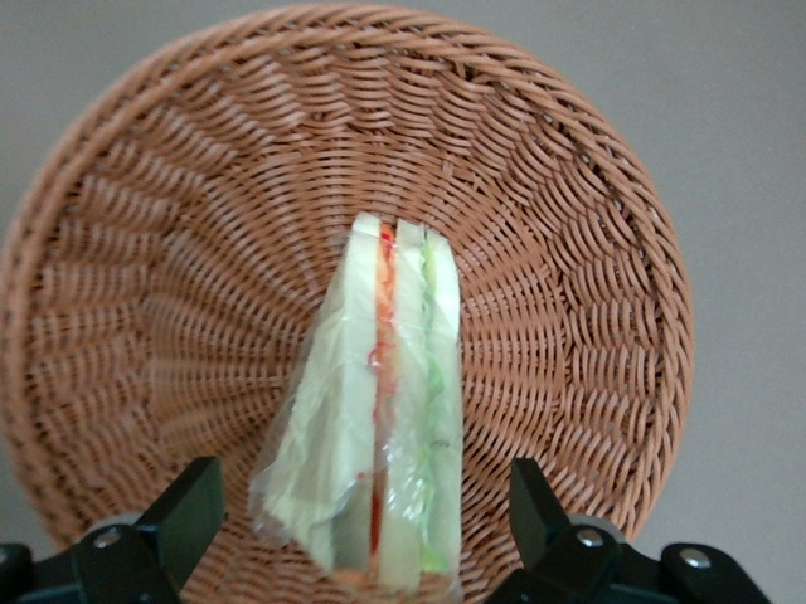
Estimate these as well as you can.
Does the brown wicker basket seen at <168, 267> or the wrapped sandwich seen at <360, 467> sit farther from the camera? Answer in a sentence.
In terms of distance to the camera, between the brown wicker basket seen at <168, 267> and the wrapped sandwich seen at <360, 467> the larger belongs to the brown wicker basket.
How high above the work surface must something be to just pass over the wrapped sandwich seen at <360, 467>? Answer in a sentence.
Measured up from the work surface, the highest point of the wrapped sandwich seen at <360, 467> is at 0.120 meters.
